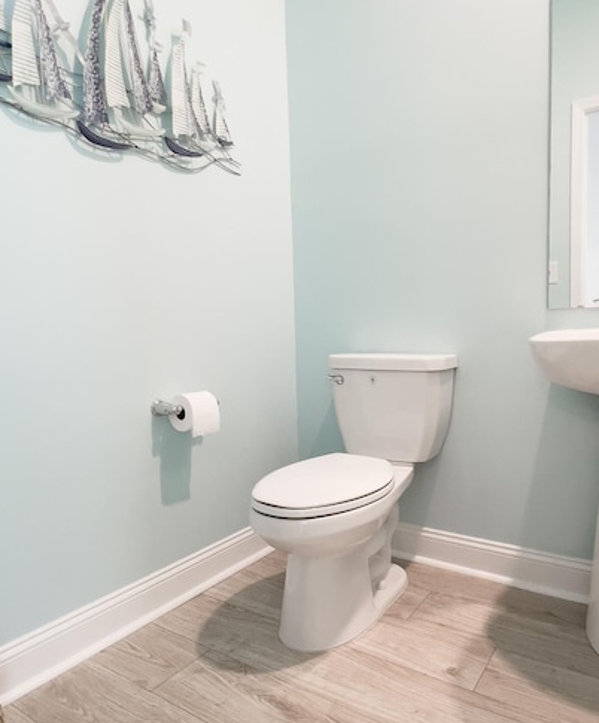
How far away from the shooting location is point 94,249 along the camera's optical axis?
132 centimetres

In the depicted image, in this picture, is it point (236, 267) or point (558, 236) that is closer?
point (558, 236)

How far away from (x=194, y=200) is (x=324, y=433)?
3.03 feet

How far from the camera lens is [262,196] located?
1.78 meters

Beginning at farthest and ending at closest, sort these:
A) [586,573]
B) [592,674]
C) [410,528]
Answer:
[410,528], [586,573], [592,674]

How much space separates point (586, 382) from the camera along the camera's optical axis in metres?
0.99

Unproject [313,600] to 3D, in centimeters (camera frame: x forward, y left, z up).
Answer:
(122, -4, -60)

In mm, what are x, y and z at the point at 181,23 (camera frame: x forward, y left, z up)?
(1501, 333, 986)

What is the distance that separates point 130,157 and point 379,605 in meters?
1.40

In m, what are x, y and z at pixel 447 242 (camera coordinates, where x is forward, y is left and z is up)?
(1.50, -0.47, 0.38)

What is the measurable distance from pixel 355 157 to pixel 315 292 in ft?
1.61

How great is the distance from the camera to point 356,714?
1007 millimetres

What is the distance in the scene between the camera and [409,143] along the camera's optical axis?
156cm

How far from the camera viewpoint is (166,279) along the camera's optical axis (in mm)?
1483

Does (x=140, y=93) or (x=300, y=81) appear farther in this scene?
(x=300, y=81)

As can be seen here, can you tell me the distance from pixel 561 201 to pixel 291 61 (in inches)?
44.9

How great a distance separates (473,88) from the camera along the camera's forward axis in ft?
4.66

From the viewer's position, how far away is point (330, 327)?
5.95 feet

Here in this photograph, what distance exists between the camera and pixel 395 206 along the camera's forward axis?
161 cm

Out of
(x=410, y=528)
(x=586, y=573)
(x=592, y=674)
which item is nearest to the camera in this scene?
(x=592, y=674)

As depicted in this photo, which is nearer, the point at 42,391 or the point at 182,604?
the point at 42,391

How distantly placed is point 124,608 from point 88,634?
0.32ft

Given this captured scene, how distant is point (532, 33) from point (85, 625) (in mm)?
1967
